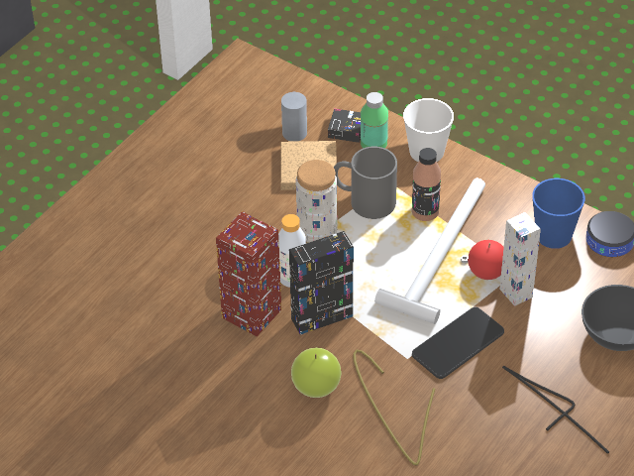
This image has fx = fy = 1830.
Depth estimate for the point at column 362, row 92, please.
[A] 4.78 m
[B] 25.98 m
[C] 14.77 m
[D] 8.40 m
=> A
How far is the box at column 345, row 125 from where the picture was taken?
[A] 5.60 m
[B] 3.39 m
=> B
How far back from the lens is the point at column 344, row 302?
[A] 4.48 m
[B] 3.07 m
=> B
